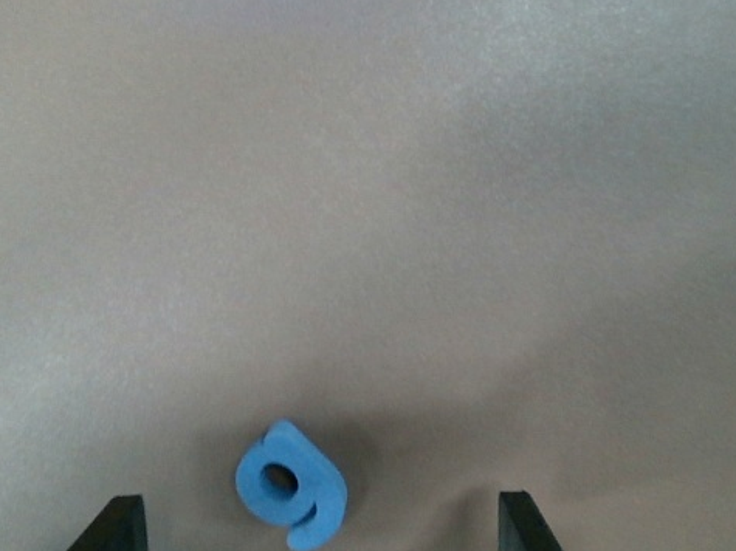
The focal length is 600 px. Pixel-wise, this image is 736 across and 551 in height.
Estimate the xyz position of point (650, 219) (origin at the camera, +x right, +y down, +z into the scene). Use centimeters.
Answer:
(7.5, -1.5, 15.9)

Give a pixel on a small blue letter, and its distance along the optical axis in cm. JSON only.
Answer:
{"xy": [292, 485], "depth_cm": 17.0}

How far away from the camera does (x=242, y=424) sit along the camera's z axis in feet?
0.564

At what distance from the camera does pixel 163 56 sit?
0.165m

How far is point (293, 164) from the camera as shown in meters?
0.165

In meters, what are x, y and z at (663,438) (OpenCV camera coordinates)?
(0.081, 0.045, 0.164)

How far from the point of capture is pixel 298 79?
0.535ft

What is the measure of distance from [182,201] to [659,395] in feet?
0.466

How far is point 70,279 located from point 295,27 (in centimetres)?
9.6

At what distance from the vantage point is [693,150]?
0.515 ft

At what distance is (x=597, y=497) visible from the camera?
0.166 meters

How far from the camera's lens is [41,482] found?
17.9 cm

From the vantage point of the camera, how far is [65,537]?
0.590ft

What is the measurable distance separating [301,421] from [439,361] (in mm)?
43
